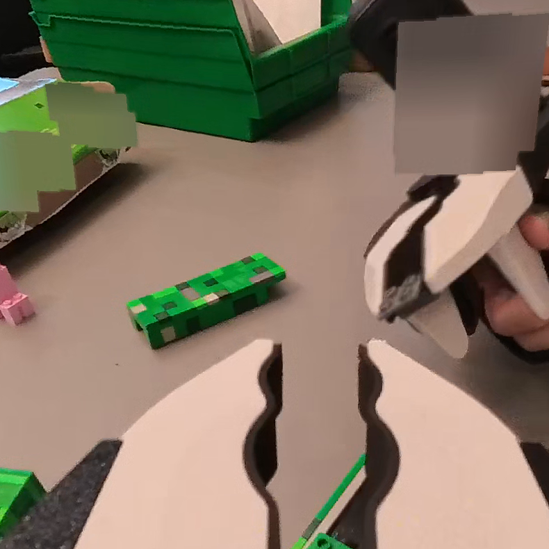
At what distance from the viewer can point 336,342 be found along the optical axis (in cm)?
32.8

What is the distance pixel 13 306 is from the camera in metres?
0.371

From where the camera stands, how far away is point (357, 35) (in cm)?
27.9

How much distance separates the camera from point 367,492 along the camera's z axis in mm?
177

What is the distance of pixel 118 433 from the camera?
0.282 metres

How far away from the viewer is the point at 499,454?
0.279ft

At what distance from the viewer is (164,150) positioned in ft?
2.046

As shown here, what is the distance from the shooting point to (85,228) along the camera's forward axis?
48.5cm
